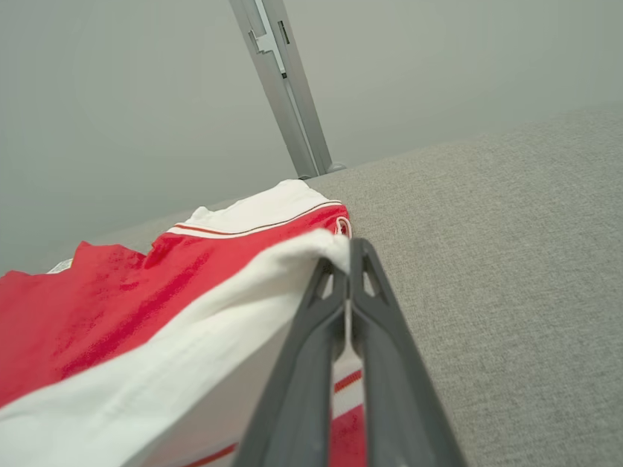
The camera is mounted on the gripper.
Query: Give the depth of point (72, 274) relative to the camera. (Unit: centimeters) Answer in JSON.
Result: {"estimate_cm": 33.4}
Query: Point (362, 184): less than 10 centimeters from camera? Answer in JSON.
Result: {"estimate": false}
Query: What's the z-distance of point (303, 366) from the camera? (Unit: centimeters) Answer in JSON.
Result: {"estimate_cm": 6.8}
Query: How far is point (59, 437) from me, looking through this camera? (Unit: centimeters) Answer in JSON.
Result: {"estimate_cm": 10.4}
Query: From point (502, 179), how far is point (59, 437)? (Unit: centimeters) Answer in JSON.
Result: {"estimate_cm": 31.2}
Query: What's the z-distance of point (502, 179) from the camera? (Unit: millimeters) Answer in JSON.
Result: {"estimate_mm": 292}
